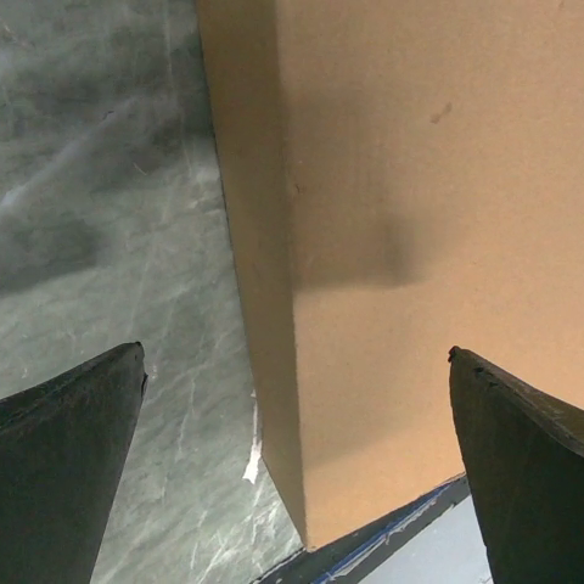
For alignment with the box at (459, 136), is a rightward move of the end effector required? yes
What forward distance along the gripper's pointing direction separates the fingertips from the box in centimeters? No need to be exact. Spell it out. four centimetres
